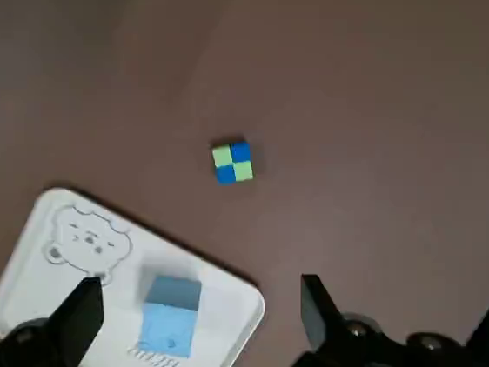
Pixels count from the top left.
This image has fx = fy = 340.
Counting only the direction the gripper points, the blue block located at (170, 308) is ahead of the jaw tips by 205 mm.
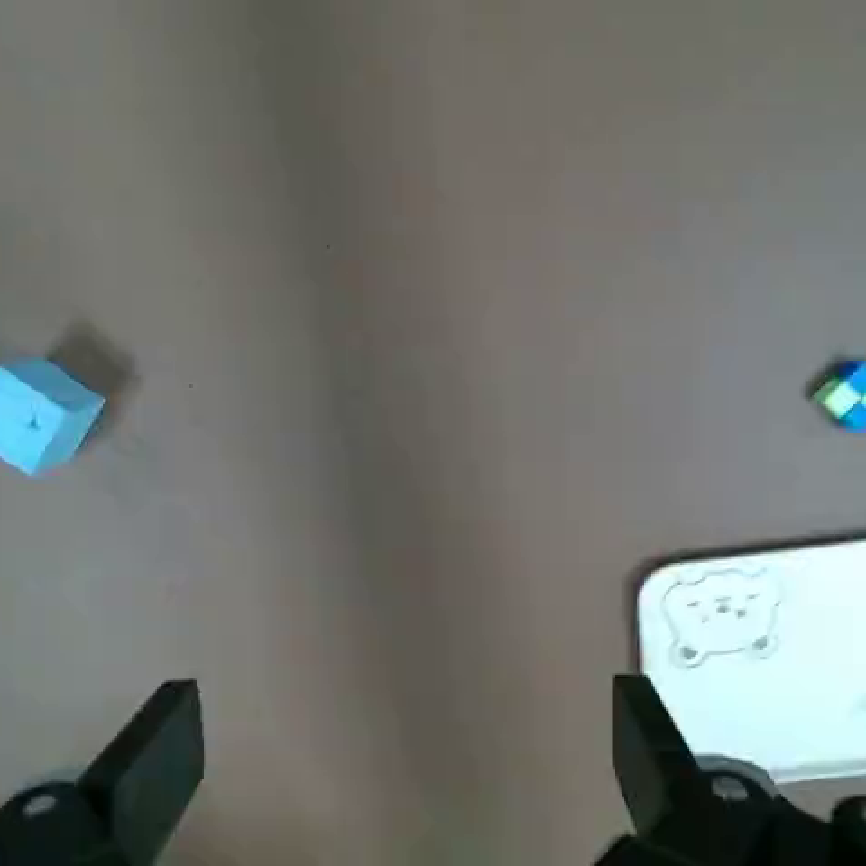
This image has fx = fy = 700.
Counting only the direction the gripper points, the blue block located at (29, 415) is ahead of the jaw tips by 341 mm.
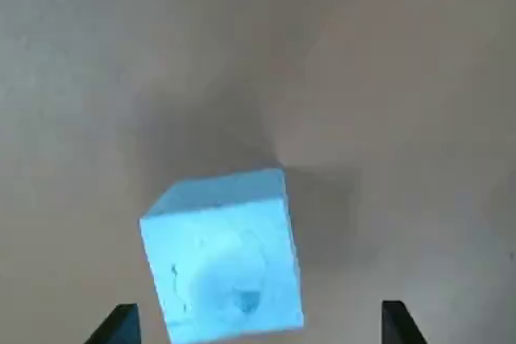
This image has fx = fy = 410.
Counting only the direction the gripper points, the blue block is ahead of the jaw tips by 14 mm.
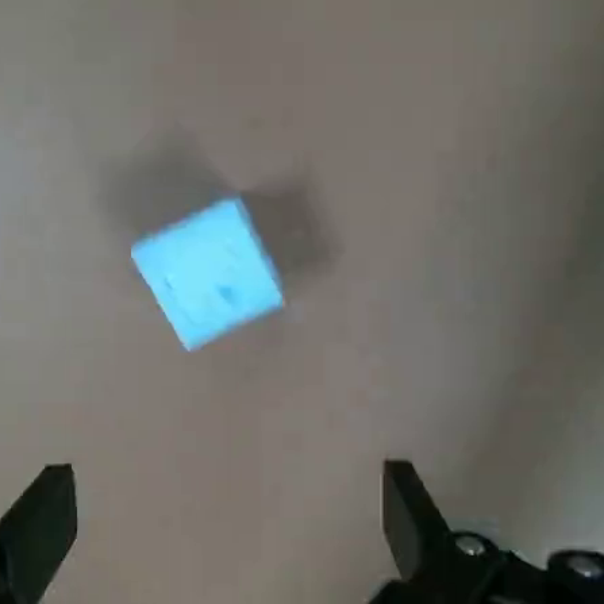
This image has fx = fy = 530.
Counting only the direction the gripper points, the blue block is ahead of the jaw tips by 121 mm.
